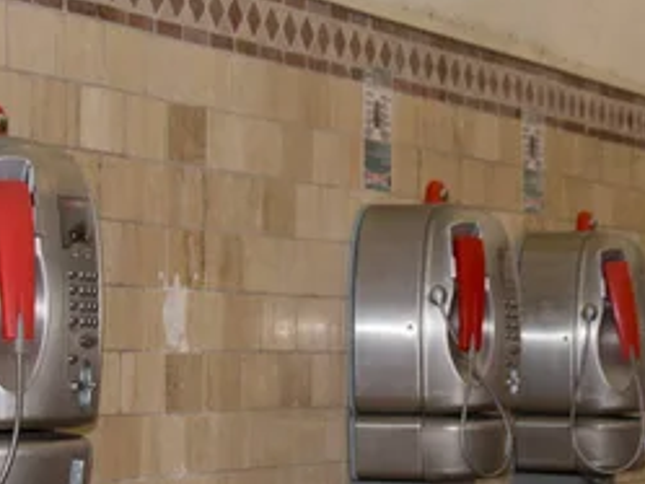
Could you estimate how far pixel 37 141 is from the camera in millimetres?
5021

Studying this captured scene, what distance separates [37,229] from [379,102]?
7.49ft

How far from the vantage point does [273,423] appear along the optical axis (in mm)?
6066

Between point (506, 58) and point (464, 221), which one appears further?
point (506, 58)

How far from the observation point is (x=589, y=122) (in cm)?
811

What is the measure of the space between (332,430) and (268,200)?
701 mm

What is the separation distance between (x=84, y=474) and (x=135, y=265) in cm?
85

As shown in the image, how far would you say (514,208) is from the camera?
296 inches

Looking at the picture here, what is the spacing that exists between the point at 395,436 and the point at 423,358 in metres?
0.23

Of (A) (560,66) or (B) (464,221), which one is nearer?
(B) (464,221)

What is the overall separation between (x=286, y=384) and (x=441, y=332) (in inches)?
16.9

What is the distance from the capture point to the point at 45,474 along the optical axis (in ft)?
14.9

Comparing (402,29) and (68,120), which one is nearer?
(68,120)

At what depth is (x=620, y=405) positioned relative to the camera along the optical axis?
23.8 ft

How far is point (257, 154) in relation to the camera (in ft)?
19.7

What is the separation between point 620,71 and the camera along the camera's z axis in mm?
8464

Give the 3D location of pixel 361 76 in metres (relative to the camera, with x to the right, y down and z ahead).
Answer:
(0.10, -0.45, 6.55)

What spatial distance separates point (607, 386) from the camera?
7.23 meters

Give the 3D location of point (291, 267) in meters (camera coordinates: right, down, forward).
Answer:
(-0.08, 0.07, 6.15)

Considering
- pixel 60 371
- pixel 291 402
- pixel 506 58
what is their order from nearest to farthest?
pixel 60 371, pixel 291 402, pixel 506 58

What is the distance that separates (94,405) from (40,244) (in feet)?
1.07

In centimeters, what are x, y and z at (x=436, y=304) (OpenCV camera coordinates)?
(29, 16, 624)

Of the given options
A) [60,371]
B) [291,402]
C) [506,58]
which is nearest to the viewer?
[60,371]
